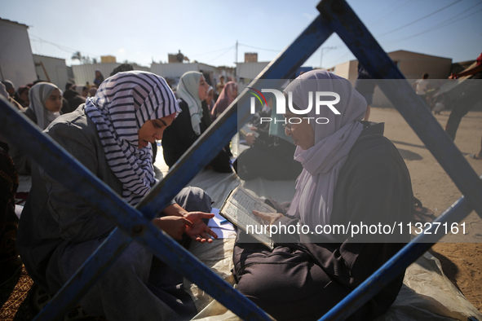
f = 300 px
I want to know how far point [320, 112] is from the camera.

38.0 in

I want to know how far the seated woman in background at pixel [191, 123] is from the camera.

82.9 in

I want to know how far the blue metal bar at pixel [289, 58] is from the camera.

19.8 in

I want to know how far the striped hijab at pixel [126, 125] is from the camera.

37.6 in

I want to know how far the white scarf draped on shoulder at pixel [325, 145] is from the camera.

36.2 in

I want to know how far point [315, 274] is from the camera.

34.7 in

